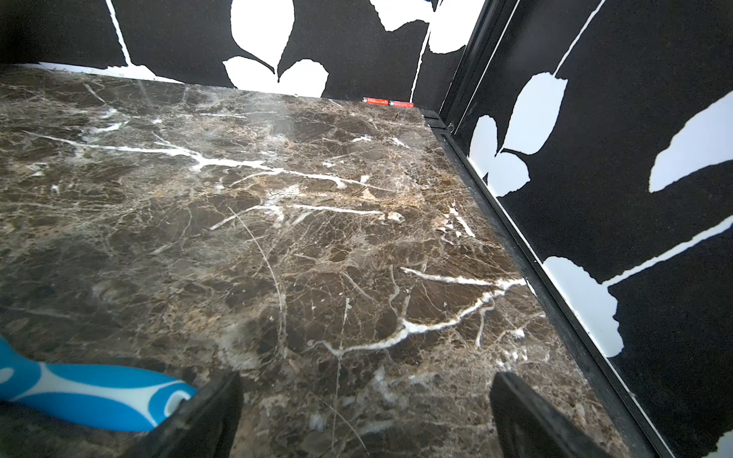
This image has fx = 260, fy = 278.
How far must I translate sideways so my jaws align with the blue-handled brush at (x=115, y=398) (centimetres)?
left 11.7 centimetres

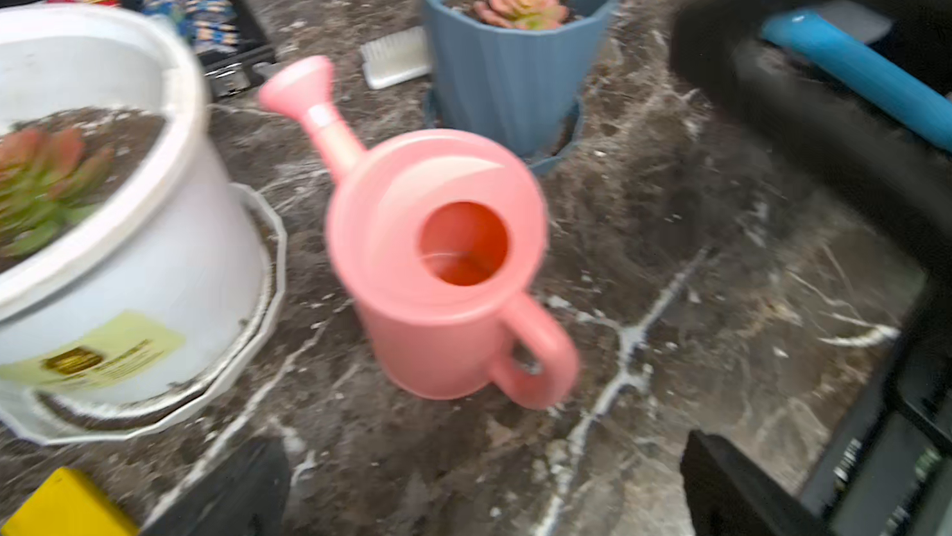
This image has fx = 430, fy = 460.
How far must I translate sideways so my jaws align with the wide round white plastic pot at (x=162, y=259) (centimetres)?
left 14.0 centimetres

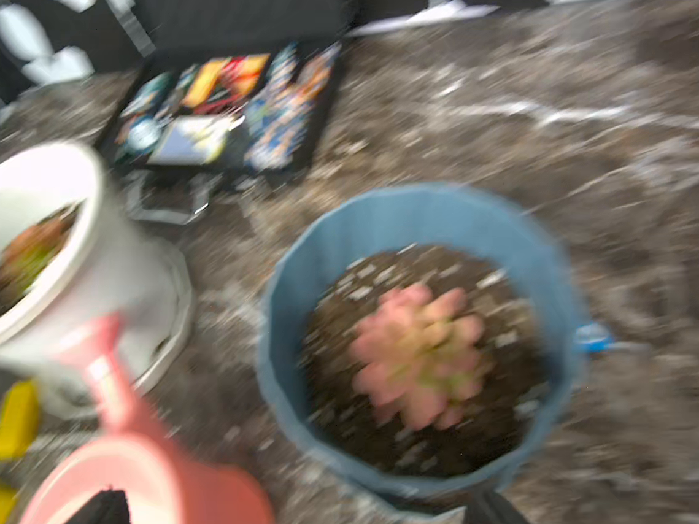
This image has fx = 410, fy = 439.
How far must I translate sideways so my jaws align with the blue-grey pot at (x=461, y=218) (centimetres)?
right 8.8 centimetres

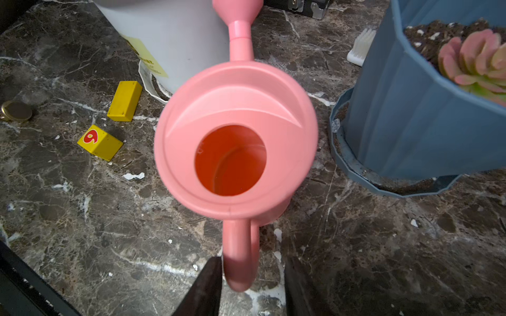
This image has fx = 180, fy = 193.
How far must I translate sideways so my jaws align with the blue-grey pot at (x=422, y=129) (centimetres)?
right 10.4 centimetres

